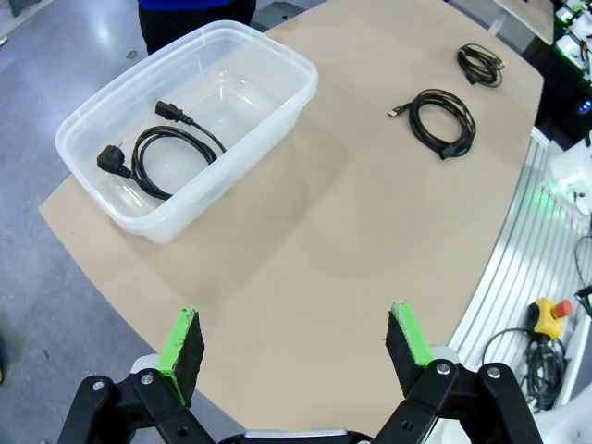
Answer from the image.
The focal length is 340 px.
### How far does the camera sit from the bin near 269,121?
approx. 0.385 m

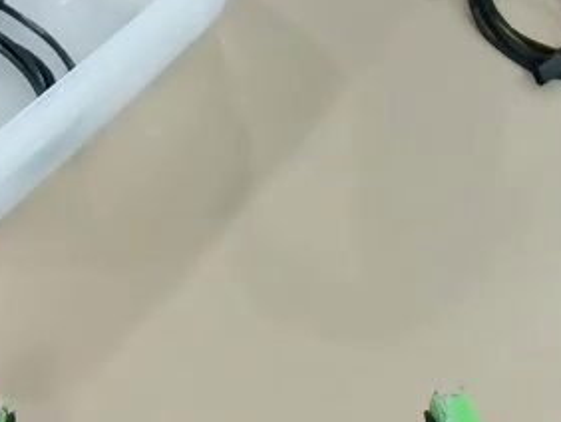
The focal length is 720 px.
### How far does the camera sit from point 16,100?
approx. 0.458 m

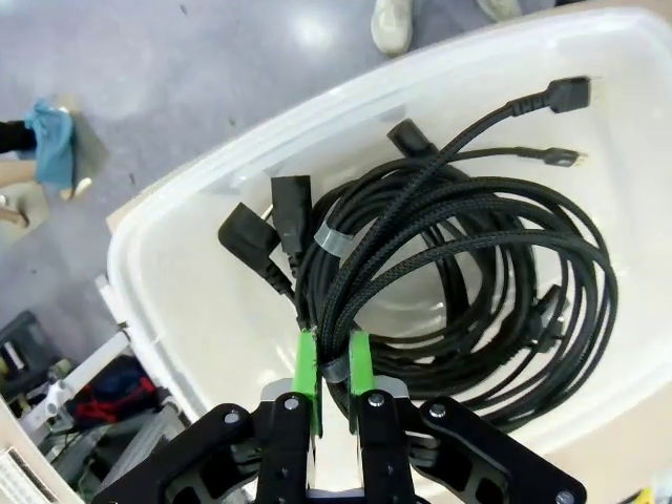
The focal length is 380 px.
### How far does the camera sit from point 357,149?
approx. 0.232 m

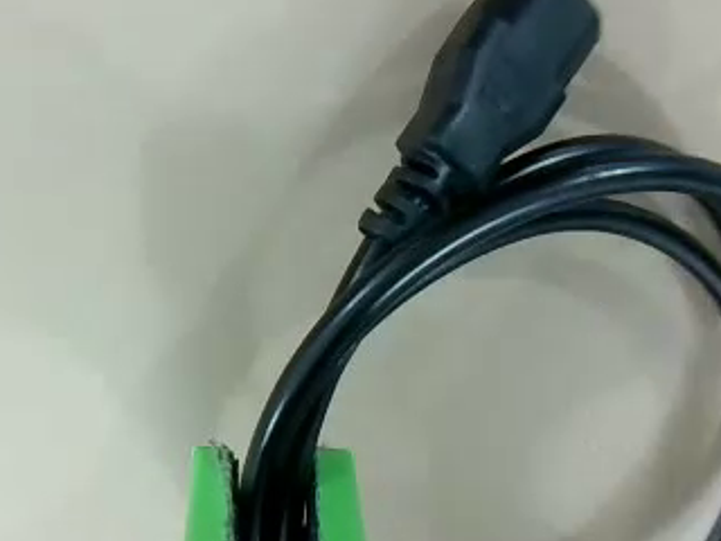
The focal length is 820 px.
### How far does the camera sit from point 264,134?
approx. 0.166 m

